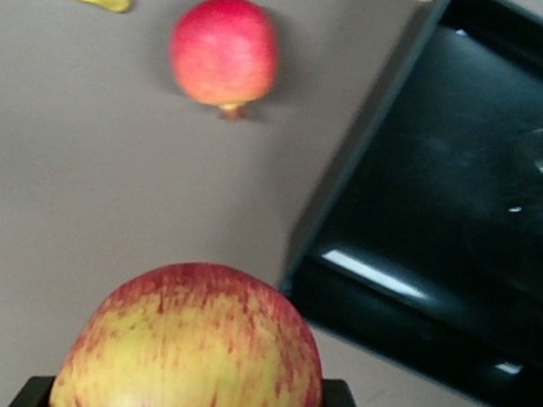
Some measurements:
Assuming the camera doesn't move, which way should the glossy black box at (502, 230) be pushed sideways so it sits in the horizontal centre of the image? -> left
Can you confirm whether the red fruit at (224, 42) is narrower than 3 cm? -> no
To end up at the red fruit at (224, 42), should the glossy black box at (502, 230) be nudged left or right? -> left
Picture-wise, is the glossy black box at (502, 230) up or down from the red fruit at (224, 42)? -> down
